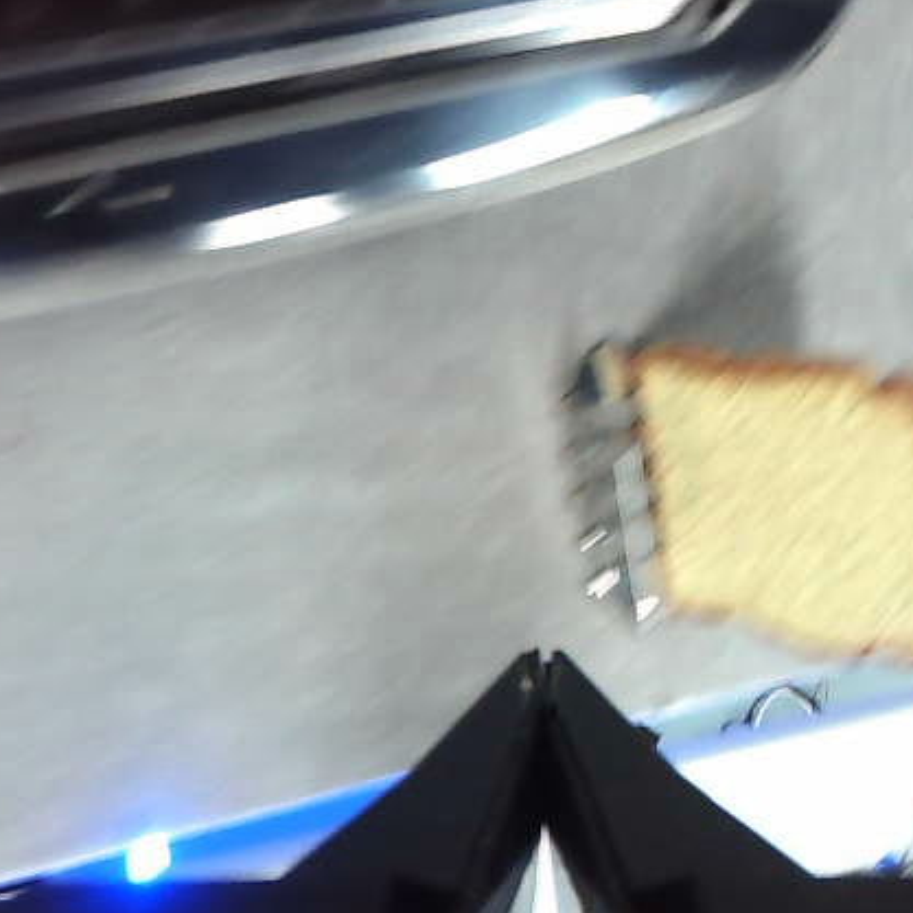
To align with the gripper, the rack at [609, 482] must be shifted in the image frame to the left.
The horizontal direction the rack at [609, 482] must move in the image to reach the bread at [811, 504] is right.
